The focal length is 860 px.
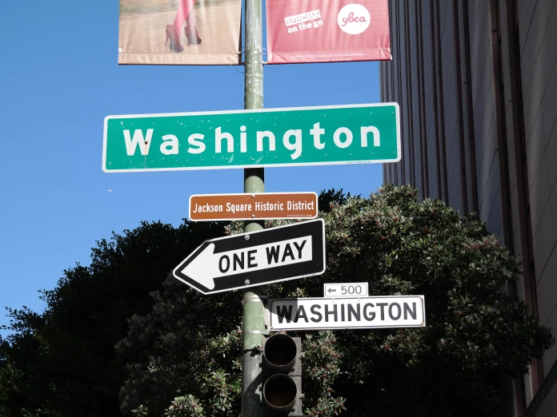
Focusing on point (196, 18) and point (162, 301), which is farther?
point (162, 301)

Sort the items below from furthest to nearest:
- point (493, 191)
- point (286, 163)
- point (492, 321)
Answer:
point (493, 191) > point (492, 321) > point (286, 163)

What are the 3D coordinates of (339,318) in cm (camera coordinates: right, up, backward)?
(50, -89, -695)

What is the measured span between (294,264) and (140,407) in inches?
416

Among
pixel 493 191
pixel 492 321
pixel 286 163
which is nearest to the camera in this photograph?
pixel 286 163

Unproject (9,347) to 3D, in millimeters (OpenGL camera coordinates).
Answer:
(-8117, -4185, -25809)

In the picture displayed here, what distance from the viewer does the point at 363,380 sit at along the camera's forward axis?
16891 millimetres

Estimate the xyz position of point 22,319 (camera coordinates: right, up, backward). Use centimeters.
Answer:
(-787, -344, -2636)

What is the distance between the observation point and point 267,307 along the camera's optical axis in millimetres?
6738

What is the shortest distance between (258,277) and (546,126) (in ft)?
37.2

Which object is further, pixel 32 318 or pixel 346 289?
pixel 32 318

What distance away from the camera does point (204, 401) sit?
1586cm

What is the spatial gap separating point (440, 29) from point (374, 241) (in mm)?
21220

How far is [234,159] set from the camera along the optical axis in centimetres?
693

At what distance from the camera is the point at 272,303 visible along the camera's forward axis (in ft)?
22.5

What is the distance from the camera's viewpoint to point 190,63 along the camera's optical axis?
7.73 metres

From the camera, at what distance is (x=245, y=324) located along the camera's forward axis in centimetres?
658

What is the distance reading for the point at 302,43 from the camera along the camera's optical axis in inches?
300

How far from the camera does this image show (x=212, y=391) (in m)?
15.8

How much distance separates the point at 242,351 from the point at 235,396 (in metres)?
9.43

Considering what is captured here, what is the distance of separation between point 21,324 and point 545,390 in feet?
53.9

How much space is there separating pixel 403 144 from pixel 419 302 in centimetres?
4913

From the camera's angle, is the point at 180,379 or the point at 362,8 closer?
the point at 362,8
